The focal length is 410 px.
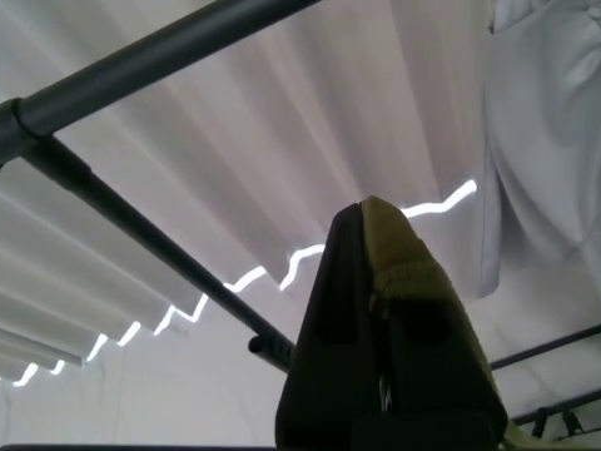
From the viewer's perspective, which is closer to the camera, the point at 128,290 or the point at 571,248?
the point at 571,248

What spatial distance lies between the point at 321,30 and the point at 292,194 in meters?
0.512

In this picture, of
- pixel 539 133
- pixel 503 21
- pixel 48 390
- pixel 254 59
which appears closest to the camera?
pixel 503 21

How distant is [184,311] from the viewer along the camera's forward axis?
5.085 feet

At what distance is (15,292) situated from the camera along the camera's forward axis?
1310 millimetres

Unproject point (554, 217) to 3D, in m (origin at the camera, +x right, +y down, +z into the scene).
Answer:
(0.362, -0.012, 0.547)

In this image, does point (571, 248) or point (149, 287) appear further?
point (149, 287)

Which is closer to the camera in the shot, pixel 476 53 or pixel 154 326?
pixel 476 53

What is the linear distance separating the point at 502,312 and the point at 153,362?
121.8 cm

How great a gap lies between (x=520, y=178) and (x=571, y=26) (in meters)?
0.222

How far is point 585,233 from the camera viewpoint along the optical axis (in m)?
0.537

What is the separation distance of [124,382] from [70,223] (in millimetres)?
696

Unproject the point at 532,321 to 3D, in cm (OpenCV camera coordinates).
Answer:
(65.1, 26.9, 107.9)

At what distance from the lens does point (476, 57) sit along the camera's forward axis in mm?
980

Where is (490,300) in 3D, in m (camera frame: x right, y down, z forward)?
(0.564, 0.222, 1.157)

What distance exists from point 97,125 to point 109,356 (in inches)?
40.51

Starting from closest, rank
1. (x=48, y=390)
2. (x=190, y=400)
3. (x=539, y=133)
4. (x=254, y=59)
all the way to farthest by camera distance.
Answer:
(x=539, y=133) < (x=254, y=59) < (x=190, y=400) < (x=48, y=390)

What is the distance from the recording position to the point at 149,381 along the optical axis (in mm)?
1483

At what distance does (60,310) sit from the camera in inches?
56.07

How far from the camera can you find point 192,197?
45.43 inches

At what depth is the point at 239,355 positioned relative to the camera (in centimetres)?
139.6

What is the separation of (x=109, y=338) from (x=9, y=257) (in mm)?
580

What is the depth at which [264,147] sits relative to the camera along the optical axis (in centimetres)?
110.7
